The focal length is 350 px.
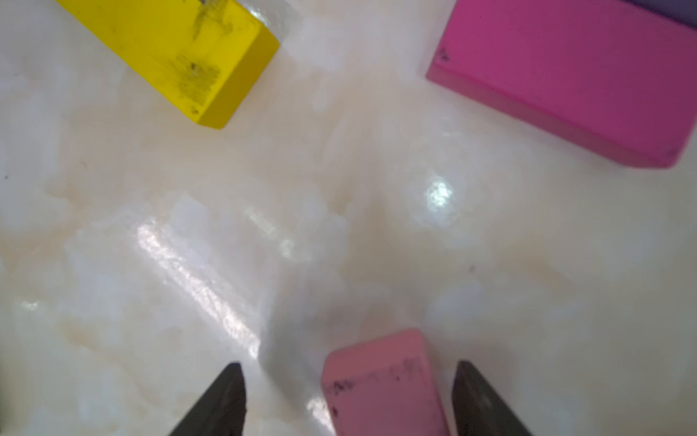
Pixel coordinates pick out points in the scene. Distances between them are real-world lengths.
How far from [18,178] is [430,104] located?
13.1cm

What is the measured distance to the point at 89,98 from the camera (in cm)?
10.6

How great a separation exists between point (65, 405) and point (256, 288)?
0.075 m

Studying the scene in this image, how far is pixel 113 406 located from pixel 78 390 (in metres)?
0.013

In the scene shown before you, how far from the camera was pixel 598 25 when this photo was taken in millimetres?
77

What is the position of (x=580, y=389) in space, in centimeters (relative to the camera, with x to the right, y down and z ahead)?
(6.6, 4.5, 10.3)

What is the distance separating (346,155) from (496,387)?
0.076m

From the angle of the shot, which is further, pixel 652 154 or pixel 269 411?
pixel 269 411

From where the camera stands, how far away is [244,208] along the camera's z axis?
105 millimetres

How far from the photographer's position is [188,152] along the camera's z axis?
0.105 metres

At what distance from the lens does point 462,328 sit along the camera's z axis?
0.340 ft

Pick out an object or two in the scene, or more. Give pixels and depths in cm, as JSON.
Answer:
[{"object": "magenta block", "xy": [579, 56], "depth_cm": 7.8}, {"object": "pink block", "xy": [391, 423], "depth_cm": 8.9}, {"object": "table", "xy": [401, 235], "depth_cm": 10.2}]

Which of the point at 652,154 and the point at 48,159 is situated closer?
the point at 652,154

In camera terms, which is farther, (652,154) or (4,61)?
(4,61)

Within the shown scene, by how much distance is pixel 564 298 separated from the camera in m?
0.100

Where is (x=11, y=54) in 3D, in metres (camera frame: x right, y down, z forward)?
(-0.107, -0.048, 0.106)

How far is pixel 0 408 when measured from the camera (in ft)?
0.398

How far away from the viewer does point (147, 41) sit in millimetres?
88
